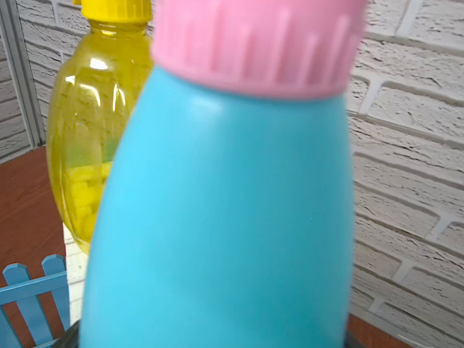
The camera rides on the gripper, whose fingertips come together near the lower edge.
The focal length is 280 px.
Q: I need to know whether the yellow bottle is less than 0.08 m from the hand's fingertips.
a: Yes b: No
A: b
